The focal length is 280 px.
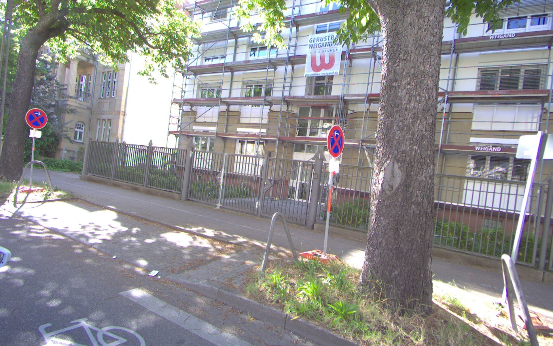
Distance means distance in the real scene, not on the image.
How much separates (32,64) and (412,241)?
12.5 meters

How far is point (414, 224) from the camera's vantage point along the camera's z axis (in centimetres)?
317

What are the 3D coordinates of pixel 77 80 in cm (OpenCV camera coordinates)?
(-1918, -928, 2725)

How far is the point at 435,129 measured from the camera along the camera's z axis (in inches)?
126

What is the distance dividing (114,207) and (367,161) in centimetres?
1059

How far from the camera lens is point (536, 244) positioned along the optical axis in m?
6.04

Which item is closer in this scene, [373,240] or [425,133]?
[425,133]

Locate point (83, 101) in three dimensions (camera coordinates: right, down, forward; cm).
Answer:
(-1833, -717, 2676)

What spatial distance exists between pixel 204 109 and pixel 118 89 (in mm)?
9970

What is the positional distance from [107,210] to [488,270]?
9.83 metres

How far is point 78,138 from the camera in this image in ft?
82.8

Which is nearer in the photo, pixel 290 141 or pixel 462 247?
pixel 462 247

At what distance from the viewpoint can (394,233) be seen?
10.5 feet

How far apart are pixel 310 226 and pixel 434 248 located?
17.3 ft

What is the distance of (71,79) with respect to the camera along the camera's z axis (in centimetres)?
2429

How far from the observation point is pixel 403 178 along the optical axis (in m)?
3.17

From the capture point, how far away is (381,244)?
7.42 m

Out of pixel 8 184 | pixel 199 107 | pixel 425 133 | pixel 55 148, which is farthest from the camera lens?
pixel 55 148

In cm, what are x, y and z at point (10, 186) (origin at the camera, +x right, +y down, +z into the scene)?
(-824, 19, 878)

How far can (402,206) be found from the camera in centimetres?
319

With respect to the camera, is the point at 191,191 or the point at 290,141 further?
the point at 290,141

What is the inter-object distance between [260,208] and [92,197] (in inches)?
232

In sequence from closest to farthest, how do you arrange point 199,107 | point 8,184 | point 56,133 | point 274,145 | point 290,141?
point 8,184 → point 290,141 → point 274,145 → point 199,107 → point 56,133
